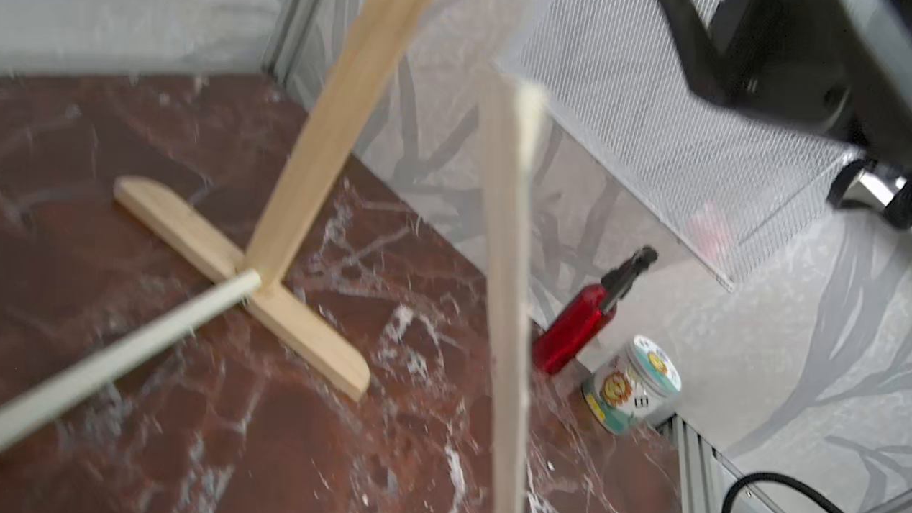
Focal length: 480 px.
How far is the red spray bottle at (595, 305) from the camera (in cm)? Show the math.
Actual size: about 18.7 cm
Endpoints: (535, 366), (652, 248)
Apparent size = sqrt((652 - 535)^2 + (366 - 248)^2) = 166 px
Depth = focal length * actual size / apparent size = 480 * 18.7 / 166 = 54.1 cm
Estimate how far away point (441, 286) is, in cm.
55.0
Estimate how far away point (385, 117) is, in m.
0.671
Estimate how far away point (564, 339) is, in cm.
55.2
